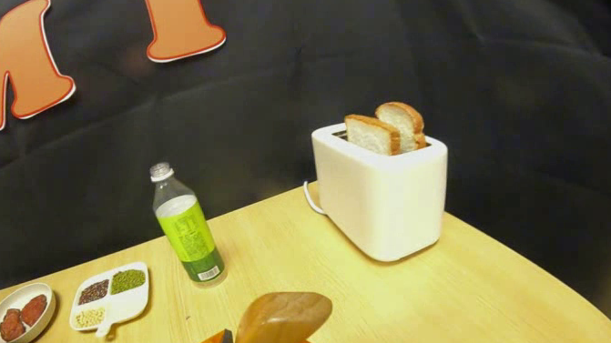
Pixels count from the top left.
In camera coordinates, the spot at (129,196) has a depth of 21.1 in.
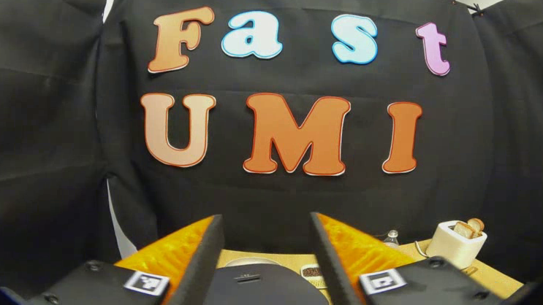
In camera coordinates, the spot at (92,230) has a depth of 31.5 in.
